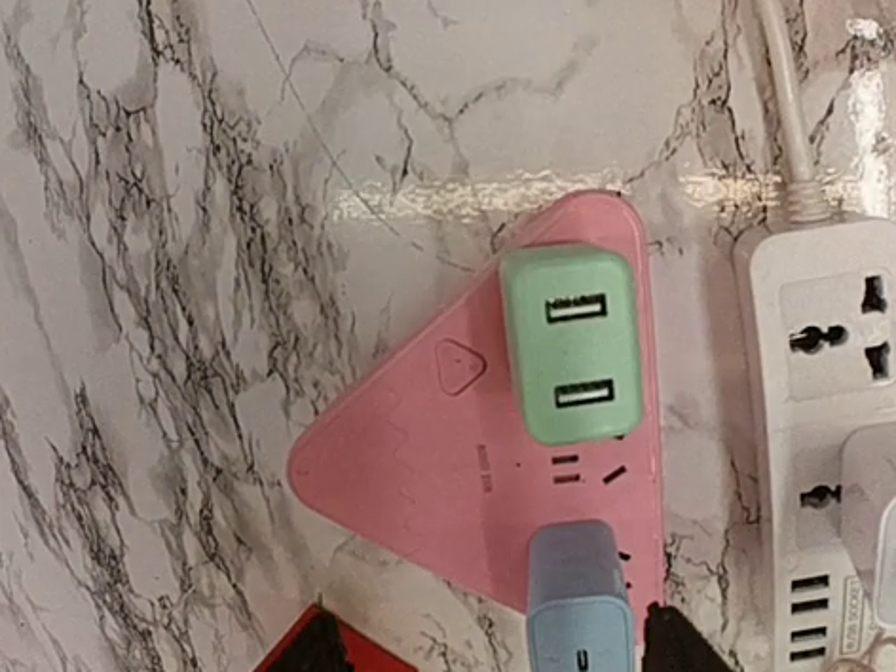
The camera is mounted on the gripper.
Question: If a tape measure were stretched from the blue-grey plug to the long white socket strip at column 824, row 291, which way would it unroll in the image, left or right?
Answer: Right.

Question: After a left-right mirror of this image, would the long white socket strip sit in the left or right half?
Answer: Left.

